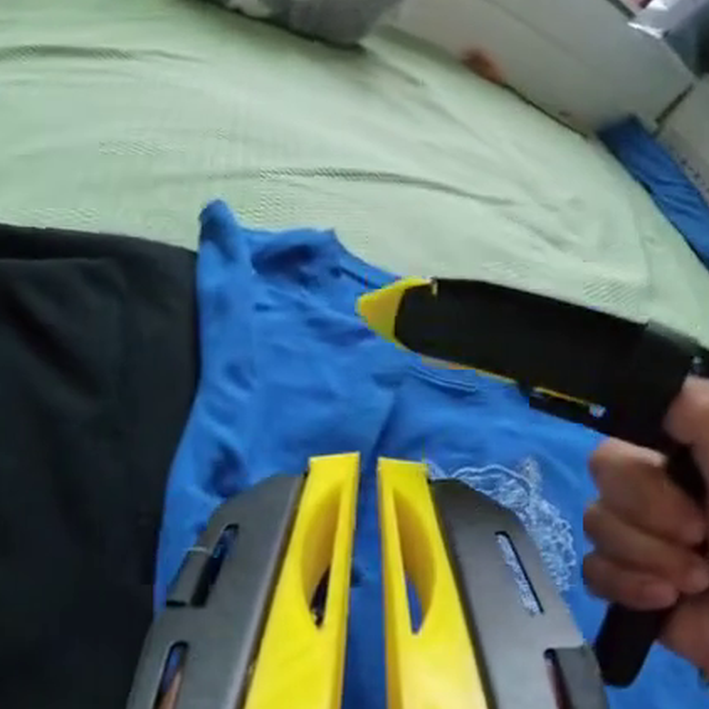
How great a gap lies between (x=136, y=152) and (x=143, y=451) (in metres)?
0.369

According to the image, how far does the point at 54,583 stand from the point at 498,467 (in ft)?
1.072

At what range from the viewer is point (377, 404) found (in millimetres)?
356

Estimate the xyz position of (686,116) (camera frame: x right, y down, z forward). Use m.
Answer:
(1.337, -1.101, 1.623)

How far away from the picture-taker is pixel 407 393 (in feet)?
1.244

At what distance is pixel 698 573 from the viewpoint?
121 mm

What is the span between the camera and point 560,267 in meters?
0.684

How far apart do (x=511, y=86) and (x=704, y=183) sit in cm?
82.4

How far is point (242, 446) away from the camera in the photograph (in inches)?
10.52

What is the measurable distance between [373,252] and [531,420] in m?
0.228

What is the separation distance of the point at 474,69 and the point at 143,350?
1.670 metres

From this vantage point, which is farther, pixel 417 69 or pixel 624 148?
pixel 624 148

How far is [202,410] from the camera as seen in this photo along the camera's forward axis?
26.2cm

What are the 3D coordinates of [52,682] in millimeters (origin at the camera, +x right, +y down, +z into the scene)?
(-121, 117, 129)

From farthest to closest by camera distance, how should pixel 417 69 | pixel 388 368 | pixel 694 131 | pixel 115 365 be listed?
pixel 694 131 → pixel 417 69 → pixel 388 368 → pixel 115 365

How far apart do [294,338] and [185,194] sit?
0.198m

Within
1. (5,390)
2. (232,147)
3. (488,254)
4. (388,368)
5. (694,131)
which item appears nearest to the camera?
(5,390)

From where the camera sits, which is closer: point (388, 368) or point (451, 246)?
point (388, 368)

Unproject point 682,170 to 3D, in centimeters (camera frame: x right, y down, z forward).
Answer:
(128.7, -83.3, 162.1)

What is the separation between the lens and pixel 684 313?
2.891 ft

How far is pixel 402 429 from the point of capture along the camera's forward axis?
0.354 meters

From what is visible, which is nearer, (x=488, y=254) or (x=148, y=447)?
(x=148, y=447)

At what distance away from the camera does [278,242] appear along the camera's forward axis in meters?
0.396
